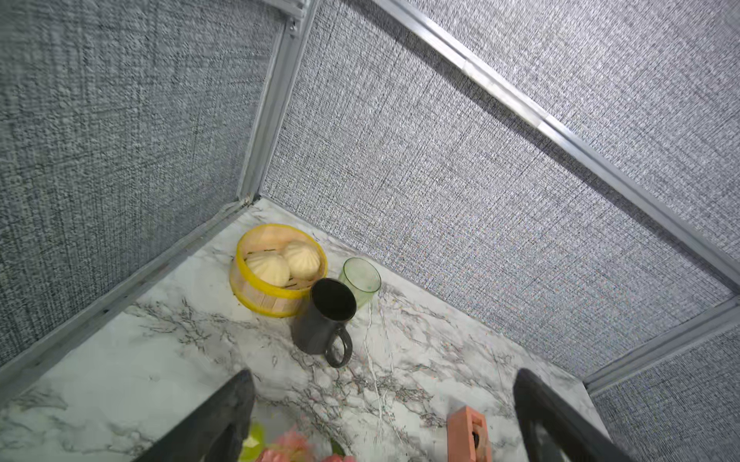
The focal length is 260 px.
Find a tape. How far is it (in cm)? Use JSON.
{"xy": [466, 434], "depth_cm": 42.2}
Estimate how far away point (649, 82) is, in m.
0.480
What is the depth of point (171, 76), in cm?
32.8
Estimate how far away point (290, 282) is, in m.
0.477
